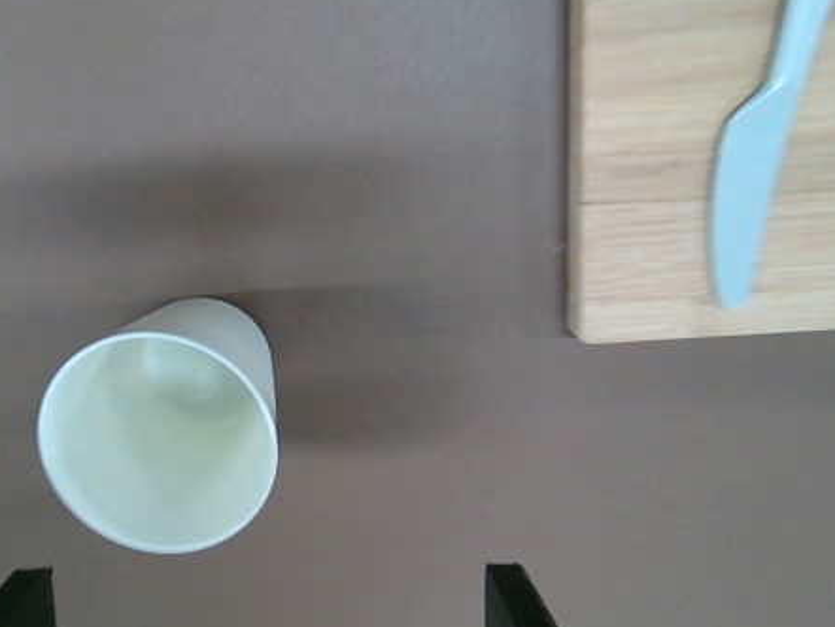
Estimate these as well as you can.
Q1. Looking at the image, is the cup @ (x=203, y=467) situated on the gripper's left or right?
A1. left

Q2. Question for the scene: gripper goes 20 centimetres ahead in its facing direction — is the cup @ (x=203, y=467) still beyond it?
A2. no

